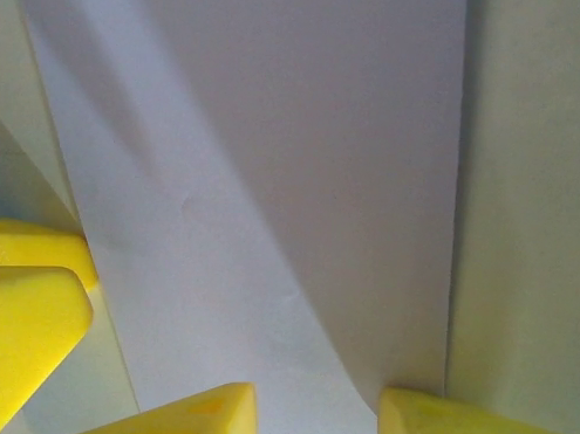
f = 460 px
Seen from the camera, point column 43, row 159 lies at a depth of 13 centimetres.
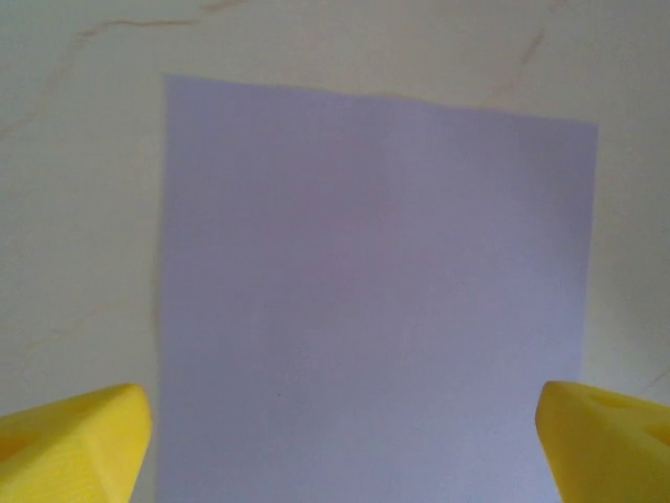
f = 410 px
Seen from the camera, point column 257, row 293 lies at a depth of 17 centimetres.
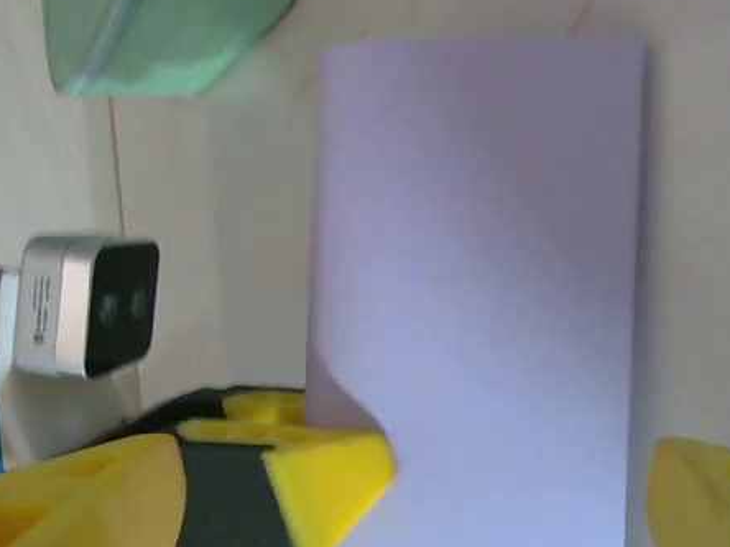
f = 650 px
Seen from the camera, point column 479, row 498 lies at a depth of 20 centimetres.
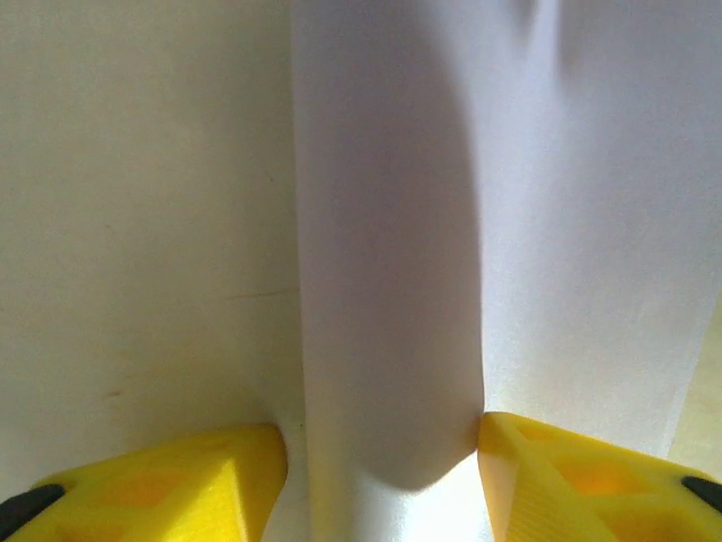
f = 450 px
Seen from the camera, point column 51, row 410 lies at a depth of 8 centimetres.
